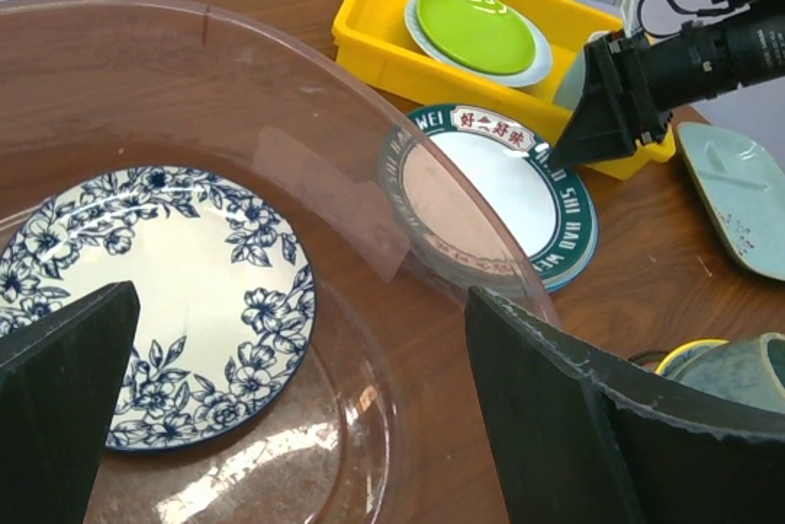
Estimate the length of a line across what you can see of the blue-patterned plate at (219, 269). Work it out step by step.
Real size ≈ 21.4 cm
Edges: (51, 200), (270, 400)
Size in pixels = sqrt((270 - 51)^2 + (400 - 200)^2) = 297 px
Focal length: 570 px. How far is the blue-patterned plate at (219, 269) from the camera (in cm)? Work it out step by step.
Depth = focal length * real size / size in pixels = 570 * 21.4 / 297 = 41.1 cm
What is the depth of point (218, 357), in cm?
38.3
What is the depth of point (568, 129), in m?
0.507
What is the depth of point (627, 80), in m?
0.462
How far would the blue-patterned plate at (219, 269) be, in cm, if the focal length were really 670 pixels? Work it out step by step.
Depth = focal length * real size / size in pixels = 670 * 21.4 / 297 = 48.3 cm
